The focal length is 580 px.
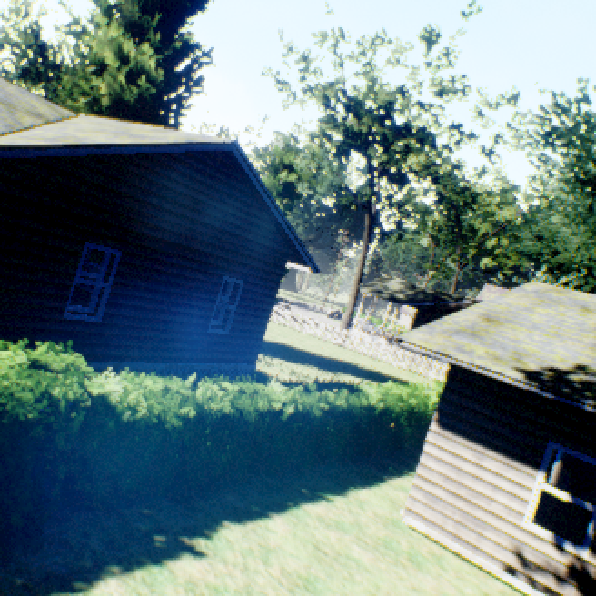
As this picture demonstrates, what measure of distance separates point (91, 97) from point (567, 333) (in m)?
21.7

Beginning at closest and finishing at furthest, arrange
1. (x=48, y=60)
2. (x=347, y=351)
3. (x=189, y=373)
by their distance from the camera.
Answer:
(x=189, y=373) < (x=347, y=351) < (x=48, y=60)

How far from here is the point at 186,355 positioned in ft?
49.6

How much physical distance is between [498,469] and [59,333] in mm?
8787

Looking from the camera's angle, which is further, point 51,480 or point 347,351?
point 347,351

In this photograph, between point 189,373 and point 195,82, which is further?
point 195,82

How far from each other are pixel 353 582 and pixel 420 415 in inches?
396

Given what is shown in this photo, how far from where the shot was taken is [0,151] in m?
8.51

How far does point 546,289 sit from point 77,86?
70.4ft

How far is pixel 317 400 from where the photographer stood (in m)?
13.1

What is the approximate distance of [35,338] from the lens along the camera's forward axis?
10.7m

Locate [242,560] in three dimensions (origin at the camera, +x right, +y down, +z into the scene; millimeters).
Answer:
(-860, 3770, 8538)

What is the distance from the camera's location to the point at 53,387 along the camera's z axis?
7087 mm

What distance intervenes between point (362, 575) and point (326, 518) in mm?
1780

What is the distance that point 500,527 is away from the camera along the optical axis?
11227 millimetres

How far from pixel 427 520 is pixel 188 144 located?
9027 mm

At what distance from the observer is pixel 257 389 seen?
11851 millimetres

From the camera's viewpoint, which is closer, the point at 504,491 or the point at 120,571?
the point at 120,571

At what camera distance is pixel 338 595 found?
28.1 feet

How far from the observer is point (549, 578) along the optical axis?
10.7m

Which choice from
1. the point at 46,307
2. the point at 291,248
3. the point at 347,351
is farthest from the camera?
the point at 347,351

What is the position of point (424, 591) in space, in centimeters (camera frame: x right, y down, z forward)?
(190, 458, 963)

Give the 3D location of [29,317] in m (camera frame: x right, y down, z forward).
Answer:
(-5.09, 0.35, 10.48)
